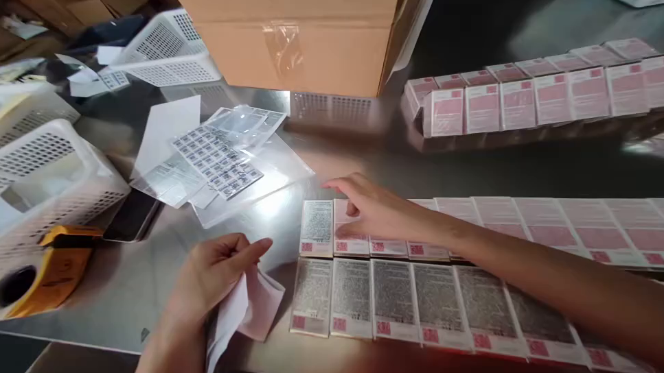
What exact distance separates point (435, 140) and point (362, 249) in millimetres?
305

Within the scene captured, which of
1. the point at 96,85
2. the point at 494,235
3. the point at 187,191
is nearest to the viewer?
the point at 494,235

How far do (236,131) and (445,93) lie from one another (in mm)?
422

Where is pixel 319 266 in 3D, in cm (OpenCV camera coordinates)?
(-1.8, 13.8, 29.7)

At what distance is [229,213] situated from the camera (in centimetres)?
38.8

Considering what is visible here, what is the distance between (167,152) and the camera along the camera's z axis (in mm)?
466

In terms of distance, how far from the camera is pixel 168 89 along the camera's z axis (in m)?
0.62

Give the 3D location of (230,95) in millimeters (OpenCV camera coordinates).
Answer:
(-320, -381, 618)

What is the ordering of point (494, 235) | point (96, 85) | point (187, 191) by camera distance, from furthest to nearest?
point (96, 85) > point (187, 191) > point (494, 235)

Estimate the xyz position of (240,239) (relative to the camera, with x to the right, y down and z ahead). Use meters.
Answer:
(-0.105, 0.081, 0.247)

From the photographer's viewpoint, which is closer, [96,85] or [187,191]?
[187,191]

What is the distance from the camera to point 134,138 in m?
0.66

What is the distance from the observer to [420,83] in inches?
16.74

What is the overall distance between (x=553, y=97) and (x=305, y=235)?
47.8 cm

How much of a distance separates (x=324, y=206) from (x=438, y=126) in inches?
10.31

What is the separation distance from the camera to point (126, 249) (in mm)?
447

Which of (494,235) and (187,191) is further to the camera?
(187,191)

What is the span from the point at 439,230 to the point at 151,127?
711 millimetres

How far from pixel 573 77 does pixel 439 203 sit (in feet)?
1.11

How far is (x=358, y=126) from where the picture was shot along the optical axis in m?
0.56

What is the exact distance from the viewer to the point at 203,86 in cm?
60.3

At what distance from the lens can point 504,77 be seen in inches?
16.31
